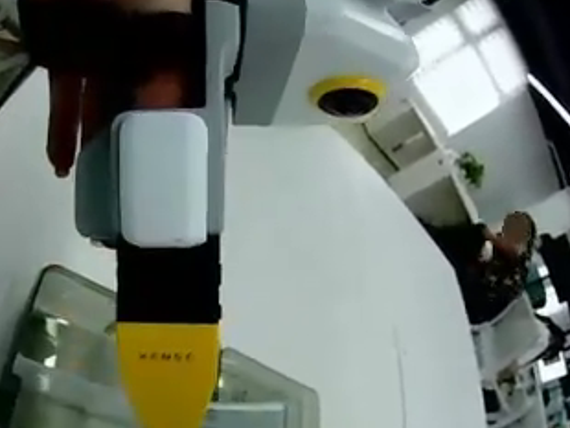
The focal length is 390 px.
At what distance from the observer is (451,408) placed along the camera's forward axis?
0.65 m

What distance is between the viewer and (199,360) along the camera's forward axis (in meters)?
0.09

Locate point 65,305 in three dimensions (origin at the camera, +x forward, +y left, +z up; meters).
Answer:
(0.183, 0.119, -0.047)

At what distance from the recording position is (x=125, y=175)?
0.08 meters

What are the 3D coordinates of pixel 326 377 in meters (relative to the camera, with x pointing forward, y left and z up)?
(0.367, -0.046, -0.161)

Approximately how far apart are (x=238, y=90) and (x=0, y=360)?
0.582 feet

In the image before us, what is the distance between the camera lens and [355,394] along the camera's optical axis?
0.40 metres

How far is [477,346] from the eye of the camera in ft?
6.48

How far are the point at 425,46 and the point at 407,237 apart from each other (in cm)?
454.2

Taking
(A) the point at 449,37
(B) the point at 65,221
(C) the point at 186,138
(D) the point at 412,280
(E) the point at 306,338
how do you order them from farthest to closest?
(A) the point at 449,37, (D) the point at 412,280, (E) the point at 306,338, (B) the point at 65,221, (C) the point at 186,138

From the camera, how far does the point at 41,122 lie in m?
0.26

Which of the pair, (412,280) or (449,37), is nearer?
(412,280)

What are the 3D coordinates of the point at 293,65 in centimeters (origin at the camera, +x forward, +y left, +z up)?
(11.8, -0.4, 4.7)

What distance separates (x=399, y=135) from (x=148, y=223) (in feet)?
16.14

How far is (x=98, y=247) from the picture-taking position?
24.6cm

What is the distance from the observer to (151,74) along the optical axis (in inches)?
3.51

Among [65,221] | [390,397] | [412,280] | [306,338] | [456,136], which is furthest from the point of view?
[456,136]

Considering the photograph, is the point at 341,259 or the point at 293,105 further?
the point at 341,259

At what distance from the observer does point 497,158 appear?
5.14 meters

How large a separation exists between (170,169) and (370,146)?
4.62 m

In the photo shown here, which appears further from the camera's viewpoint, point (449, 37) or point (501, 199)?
point (501, 199)

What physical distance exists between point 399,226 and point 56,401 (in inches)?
31.68

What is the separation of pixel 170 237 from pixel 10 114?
0.828ft
